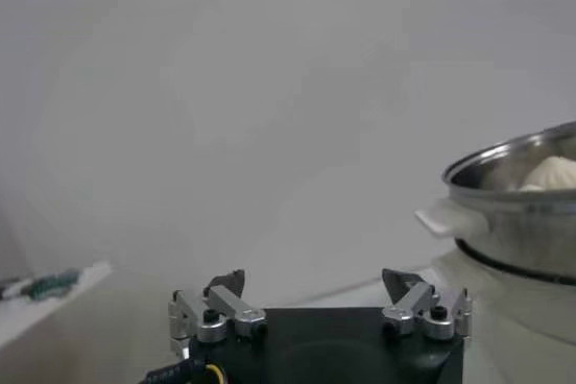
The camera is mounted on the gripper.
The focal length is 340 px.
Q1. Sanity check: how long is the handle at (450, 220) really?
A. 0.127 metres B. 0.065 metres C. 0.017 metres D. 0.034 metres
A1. B

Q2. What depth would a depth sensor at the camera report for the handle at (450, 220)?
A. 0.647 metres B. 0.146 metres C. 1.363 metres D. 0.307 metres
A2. D

